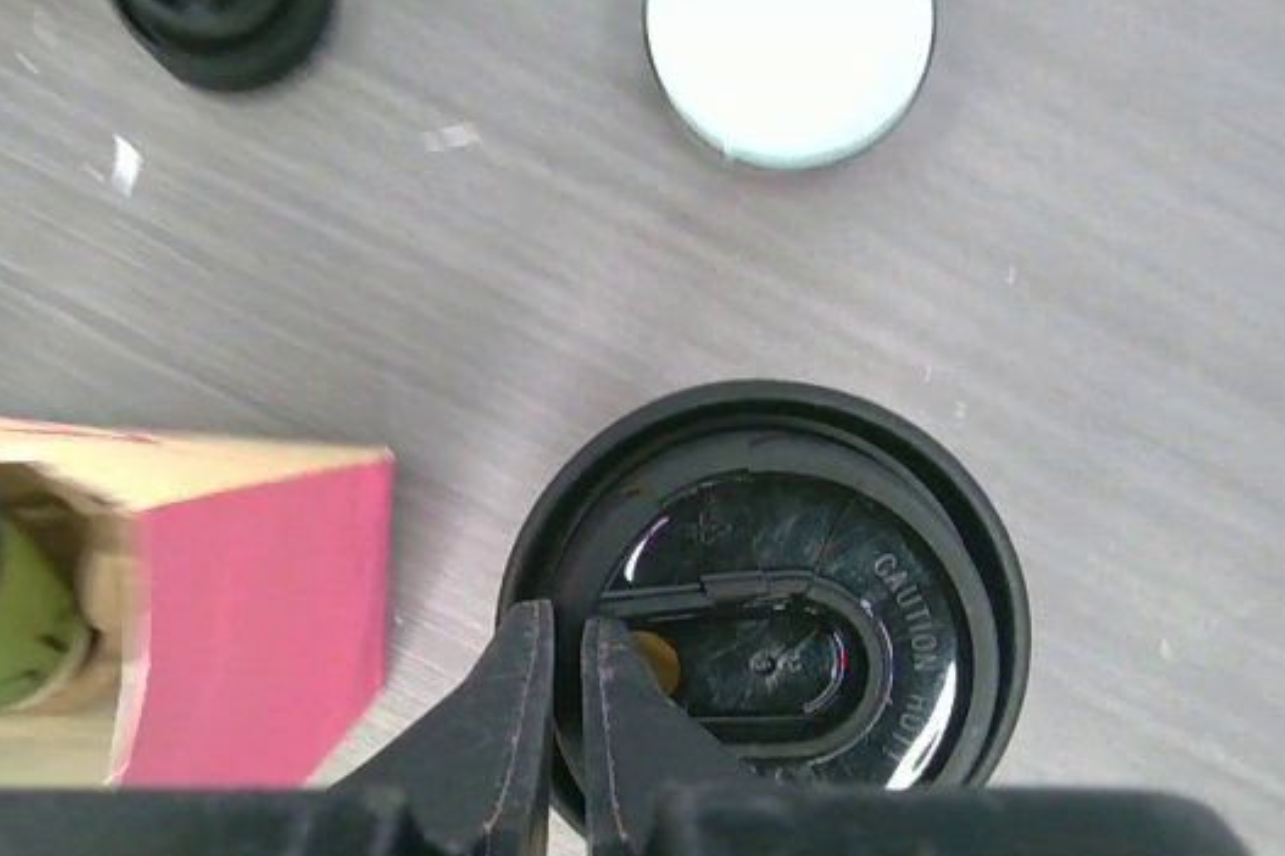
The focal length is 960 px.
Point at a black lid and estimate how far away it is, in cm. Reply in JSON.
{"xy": [230, 10], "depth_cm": 38.5}
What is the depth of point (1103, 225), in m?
0.424
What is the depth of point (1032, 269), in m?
0.424
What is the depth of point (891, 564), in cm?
14.6
